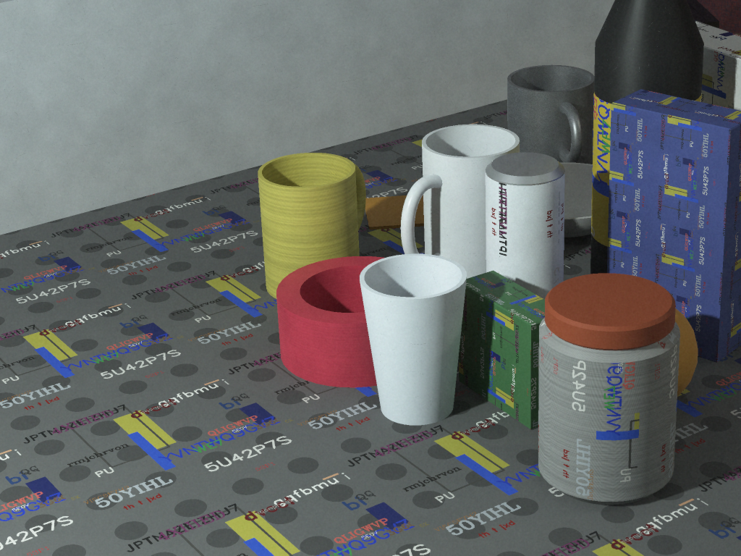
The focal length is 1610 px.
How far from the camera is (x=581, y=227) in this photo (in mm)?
1262

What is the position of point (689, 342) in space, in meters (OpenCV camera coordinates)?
(0.202, 0.041, 1.015)

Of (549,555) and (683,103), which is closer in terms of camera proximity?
(549,555)

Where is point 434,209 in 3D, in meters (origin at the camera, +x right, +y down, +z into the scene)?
(0.047, -0.050, 1.186)

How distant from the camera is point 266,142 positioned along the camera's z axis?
1.590m

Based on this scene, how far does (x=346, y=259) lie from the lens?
3.792 feet

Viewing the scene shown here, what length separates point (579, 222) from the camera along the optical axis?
125.5 centimetres

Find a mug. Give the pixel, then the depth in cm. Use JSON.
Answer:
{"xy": [553, 111], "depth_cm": 139.3}

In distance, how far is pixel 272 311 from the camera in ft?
3.913

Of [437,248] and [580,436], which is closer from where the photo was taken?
[580,436]

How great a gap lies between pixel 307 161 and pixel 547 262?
0.235m

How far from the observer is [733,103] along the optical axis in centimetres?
116.2

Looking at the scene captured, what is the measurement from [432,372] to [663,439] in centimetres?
15.9

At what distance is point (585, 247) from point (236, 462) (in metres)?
0.399

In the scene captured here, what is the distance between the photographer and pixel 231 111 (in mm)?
1554

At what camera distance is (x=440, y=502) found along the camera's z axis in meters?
0.952

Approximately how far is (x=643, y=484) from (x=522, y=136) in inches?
21.30

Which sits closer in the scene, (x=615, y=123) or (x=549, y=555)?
(x=549, y=555)
